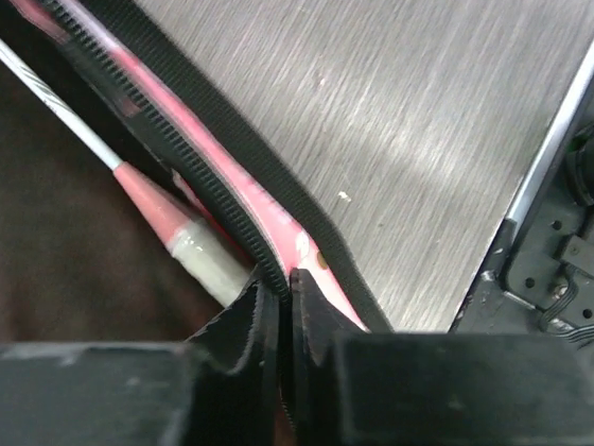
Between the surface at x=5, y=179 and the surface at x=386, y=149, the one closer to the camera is the surface at x=5, y=179.
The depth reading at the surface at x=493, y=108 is 27 cm.
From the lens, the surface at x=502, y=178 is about 27 cm away.
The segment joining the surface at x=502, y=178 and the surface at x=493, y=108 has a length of 5 cm.
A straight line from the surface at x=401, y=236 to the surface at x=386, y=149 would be 6 cm long.
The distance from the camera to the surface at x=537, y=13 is 28 cm.
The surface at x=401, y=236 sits 26 cm from the camera.
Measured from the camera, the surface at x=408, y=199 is 26 cm away.
